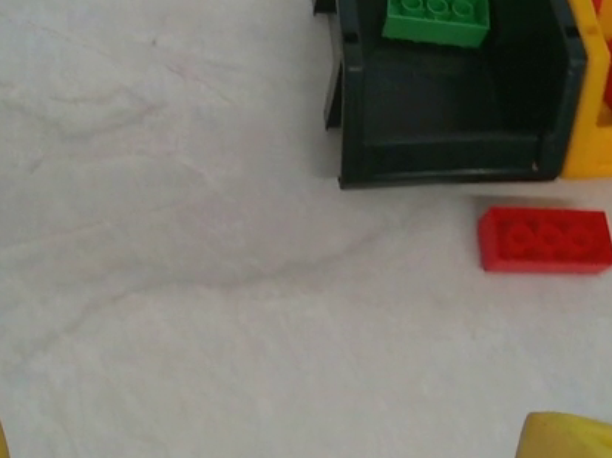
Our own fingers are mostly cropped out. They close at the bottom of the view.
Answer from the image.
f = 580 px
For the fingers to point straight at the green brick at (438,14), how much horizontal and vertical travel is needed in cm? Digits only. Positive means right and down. 11.3, -3.3
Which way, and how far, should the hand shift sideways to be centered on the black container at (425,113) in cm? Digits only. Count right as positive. 10.4
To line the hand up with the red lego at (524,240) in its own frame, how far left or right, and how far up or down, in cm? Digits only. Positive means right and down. 14.2, 7.0
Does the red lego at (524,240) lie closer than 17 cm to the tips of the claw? no
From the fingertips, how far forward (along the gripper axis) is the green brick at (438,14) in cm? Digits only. 31.5
